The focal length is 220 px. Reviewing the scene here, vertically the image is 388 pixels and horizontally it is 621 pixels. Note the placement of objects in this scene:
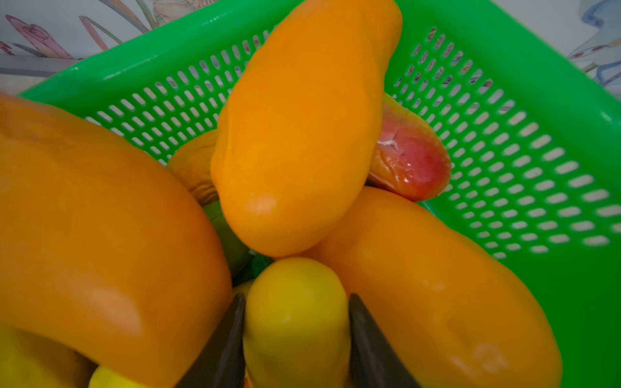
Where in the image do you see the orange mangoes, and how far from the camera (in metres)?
(302,134), 0.079 metres

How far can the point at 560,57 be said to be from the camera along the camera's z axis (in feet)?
0.324

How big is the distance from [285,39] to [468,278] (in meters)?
0.124

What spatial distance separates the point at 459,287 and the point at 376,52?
10.4 centimetres

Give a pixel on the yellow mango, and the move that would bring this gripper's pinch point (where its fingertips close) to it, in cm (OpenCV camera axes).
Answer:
[296, 322], offset (-0.3, -1.3, -3.1)

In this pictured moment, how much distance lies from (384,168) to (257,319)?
4.11 inches

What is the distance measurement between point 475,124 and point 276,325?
145 millimetres

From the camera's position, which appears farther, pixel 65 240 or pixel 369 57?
pixel 369 57

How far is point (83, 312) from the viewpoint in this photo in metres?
0.067

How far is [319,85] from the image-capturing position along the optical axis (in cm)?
8.4

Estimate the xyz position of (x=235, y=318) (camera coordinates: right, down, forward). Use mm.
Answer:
(-22, 40, 70)

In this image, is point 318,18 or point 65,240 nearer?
point 65,240

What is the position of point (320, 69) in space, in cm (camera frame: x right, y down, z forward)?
(0.7, -4.3, 8.6)

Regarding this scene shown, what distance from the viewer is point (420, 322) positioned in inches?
3.49

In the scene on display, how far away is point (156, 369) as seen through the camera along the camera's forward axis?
0.240 feet

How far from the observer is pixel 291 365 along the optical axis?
0.203 feet

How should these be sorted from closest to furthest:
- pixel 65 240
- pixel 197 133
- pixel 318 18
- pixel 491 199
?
pixel 65 240 → pixel 318 18 → pixel 491 199 → pixel 197 133

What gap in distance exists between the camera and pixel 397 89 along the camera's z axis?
6.42 inches

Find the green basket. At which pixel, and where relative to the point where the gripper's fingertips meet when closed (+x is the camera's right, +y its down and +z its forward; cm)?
[487, 40], offset (9.2, -11.9, 1.4)

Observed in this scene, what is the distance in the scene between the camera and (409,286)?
9.3cm
